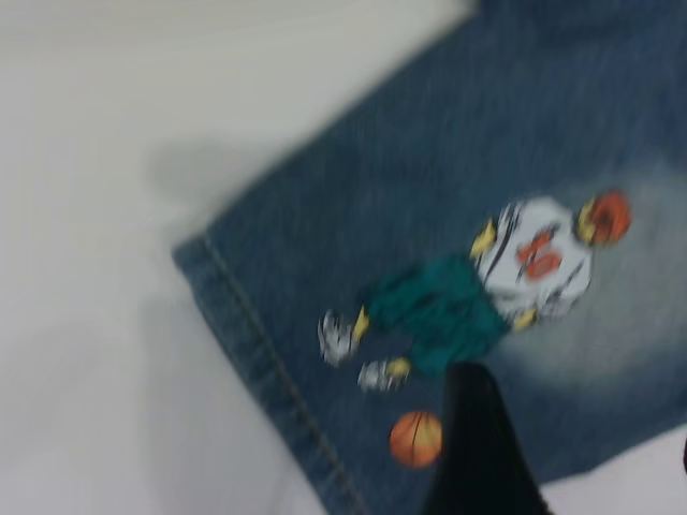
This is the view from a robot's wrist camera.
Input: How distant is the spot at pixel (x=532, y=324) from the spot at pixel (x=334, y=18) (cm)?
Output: Close to 18.4cm.
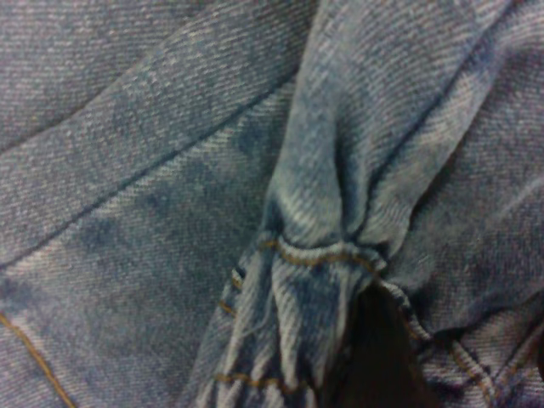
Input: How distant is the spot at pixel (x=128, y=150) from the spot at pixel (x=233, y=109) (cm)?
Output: Close to 2.4cm.
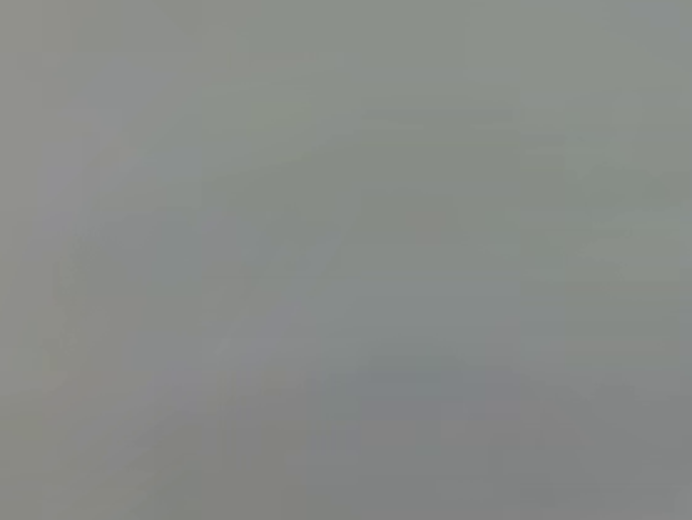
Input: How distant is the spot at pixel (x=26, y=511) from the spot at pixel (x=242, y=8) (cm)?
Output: Close to 18.3cm.
